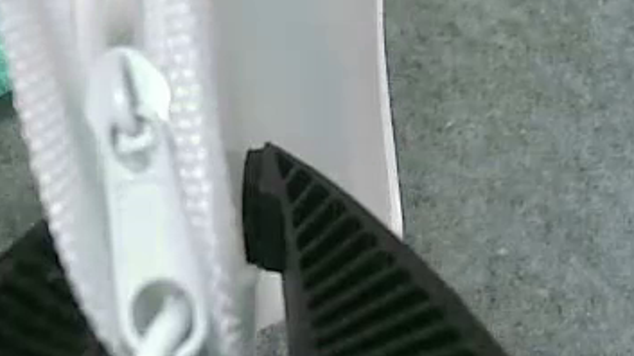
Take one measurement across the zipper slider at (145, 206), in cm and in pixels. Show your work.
Actual size ≈ 3.1 cm
Edge pixels: (120, 47), (161, 304)
Apparent size = √((161 − 120)² + (304 − 47)²) = 260 px
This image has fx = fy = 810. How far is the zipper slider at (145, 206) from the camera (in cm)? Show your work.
Distance from the camera = focal length × actual size ÷ apparent size = 810 × 3.1 ÷ 260 = 9.7 cm
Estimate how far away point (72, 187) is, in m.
0.096
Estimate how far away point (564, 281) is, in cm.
30.5
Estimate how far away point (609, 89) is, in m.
0.325
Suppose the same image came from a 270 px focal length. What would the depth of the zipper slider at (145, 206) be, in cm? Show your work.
Distance from the camera = focal length × actual size ÷ apparent size = 270 × 3.1 ÷ 260 = 3.2 cm
